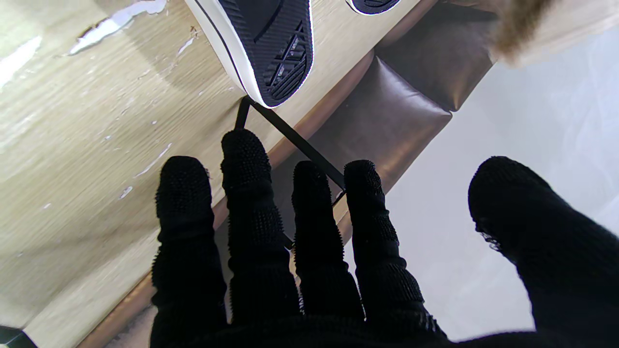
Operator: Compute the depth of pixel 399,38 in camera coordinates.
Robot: 555 millimeters.
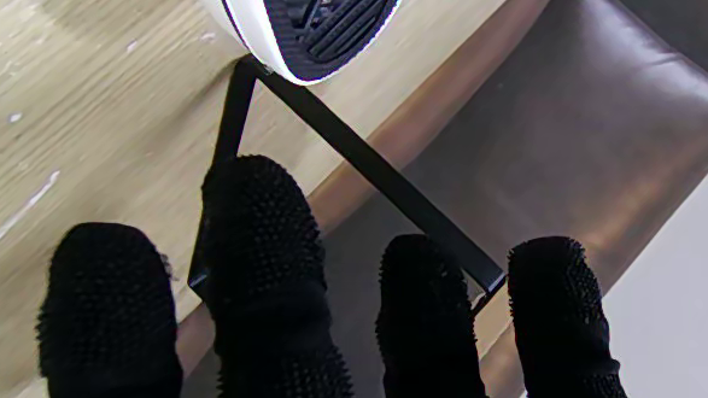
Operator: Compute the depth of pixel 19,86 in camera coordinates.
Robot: 222 millimeters.
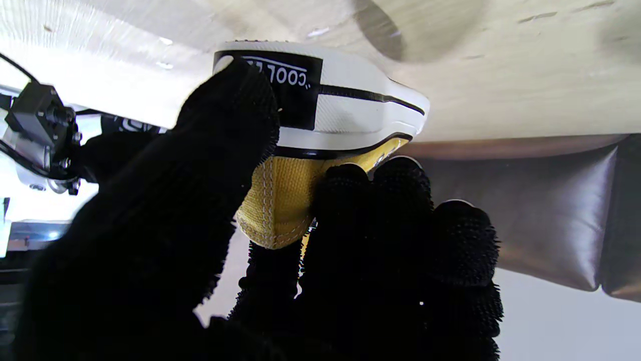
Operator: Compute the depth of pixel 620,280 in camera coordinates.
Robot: 344 millimeters.
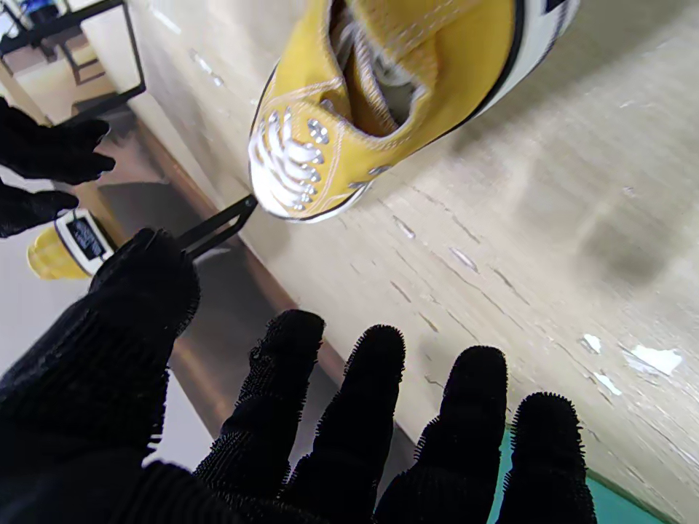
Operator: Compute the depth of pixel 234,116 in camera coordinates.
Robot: 376 millimeters.
